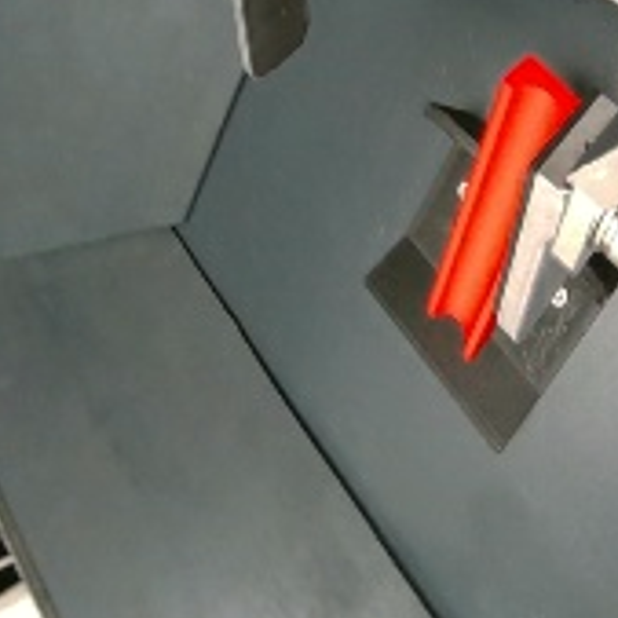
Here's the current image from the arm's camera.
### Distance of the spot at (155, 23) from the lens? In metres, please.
Roughly 0.439 metres.

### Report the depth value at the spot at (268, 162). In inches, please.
Roughly 18.2 inches.

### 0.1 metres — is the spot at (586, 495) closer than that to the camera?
Nope.

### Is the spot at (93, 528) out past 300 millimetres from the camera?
Yep.

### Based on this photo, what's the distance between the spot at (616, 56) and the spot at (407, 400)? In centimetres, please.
Roughly 21.7 centimetres.

